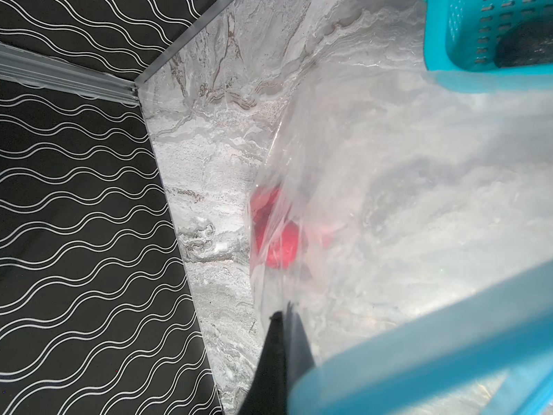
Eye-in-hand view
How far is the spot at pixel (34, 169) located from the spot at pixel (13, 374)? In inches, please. Somewhere around 10.7 inches.
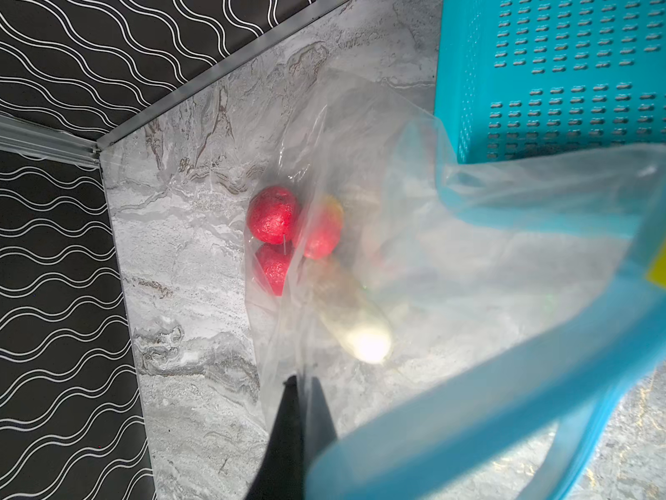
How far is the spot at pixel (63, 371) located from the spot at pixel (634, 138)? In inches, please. Somewhere around 27.9 inches.
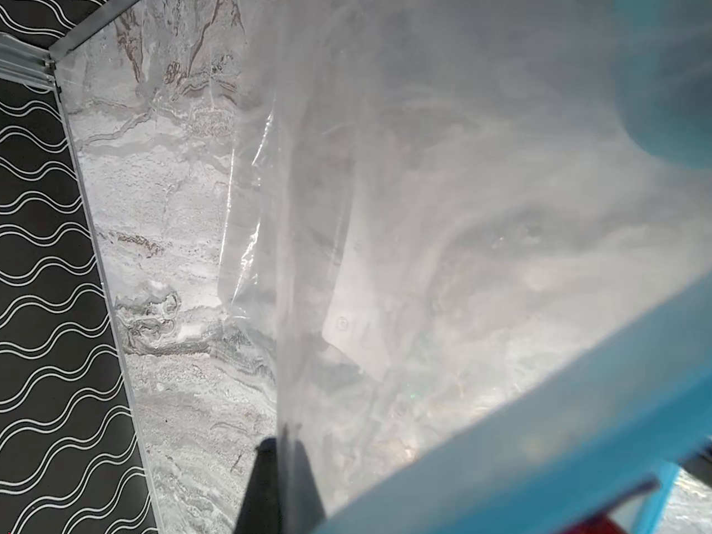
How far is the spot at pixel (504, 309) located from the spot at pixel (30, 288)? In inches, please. Somewhere around 19.9 inches.
